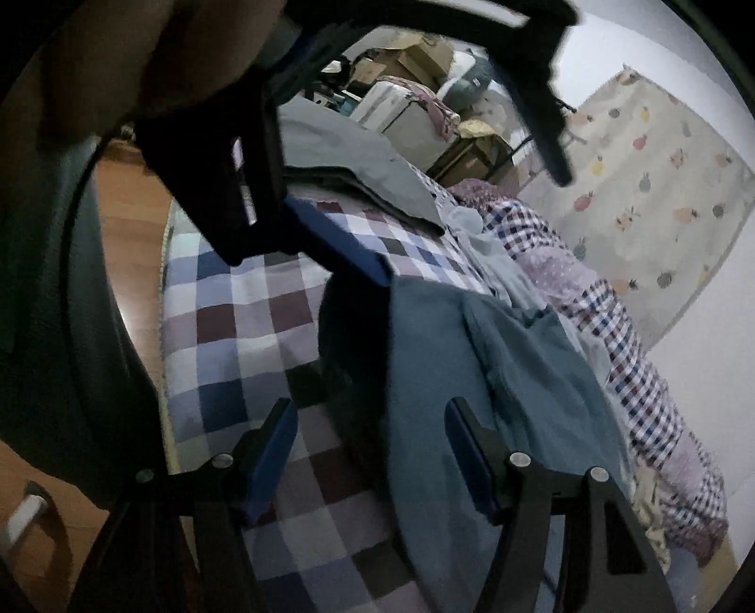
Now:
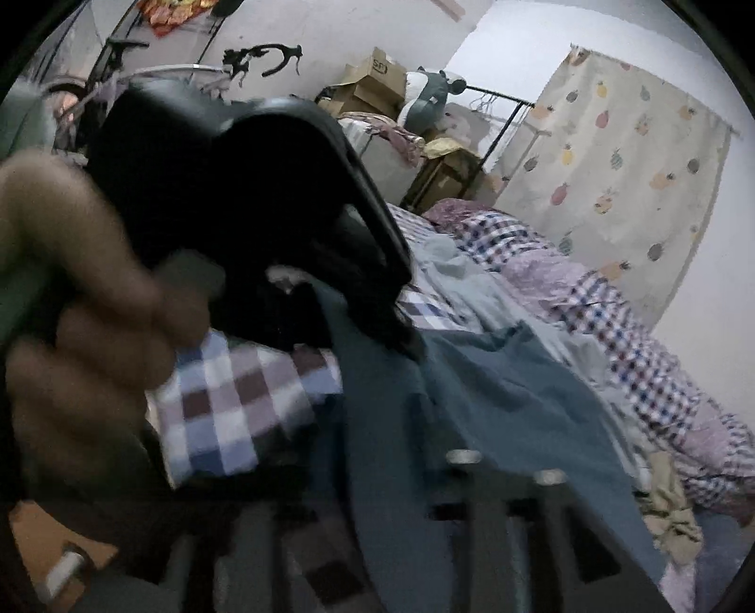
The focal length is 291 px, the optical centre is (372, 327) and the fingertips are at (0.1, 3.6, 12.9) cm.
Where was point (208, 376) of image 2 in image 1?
[236, 292]
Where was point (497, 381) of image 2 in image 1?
[538, 354]
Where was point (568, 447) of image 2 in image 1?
[587, 436]
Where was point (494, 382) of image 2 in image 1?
[536, 354]
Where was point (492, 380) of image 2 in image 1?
[535, 352]
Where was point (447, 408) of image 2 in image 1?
[501, 367]
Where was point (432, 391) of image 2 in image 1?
[488, 347]
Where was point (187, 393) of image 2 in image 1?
[205, 307]
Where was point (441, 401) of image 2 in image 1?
[496, 359]
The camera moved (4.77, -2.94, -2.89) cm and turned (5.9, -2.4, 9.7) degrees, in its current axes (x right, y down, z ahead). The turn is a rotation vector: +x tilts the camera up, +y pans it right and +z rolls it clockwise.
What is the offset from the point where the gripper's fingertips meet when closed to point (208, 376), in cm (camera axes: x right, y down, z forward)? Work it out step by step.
Match in image 1: (236, 292)
Lens distortion: too large to triangulate
Estimated depth ≈ 19.4 cm
Right of the camera ≈ -12.5 cm
Down from the camera ≈ 3.7 cm
Offset = (right, down, depth) - fingertips = (-12.5, 3.7, 19.4) - (0.1, 3.6, 12.9) = (-12.6, 0.1, 6.5) cm
Between the fingers? no
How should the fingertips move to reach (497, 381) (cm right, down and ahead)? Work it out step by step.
Match in image 1: (538, 354)
Lens distortion: too large to triangulate
Estimated depth ≈ 26.1 cm
Right of the camera ≈ 12.2 cm
Down from the camera ≈ 5.2 cm
Offset = (right, down, depth) - fingertips = (12.2, 5.2, 26.1) - (0.1, 3.6, 12.9) = (12.1, 1.6, 13.2) cm
Between the fingers? no
